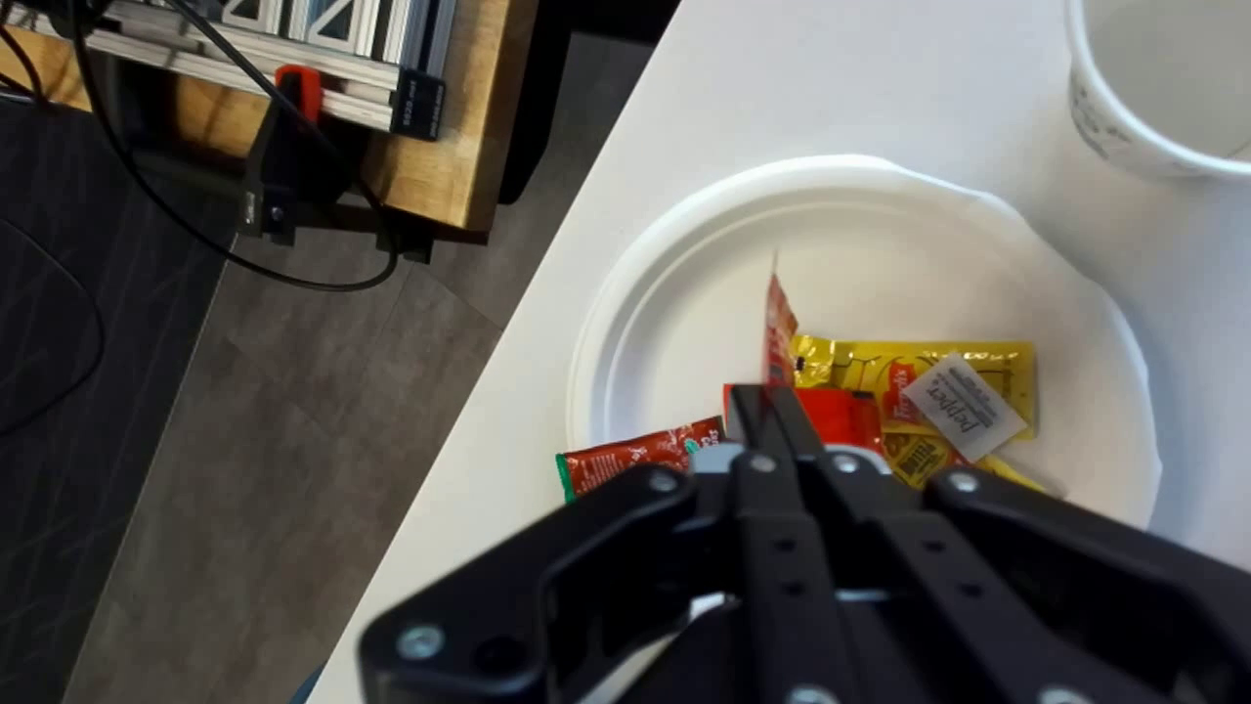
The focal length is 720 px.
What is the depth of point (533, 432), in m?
0.361
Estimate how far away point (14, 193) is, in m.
2.020
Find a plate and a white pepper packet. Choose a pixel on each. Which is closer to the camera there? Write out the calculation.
Plate: pixel (675, 284), depth ≈ 31.0 cm
White pepper packet: pixel (963, 407), depth ≈ 27.2 cm
Comparison: 27.2 < 31.0
Closer: white pepper packet
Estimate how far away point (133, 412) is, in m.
1.927
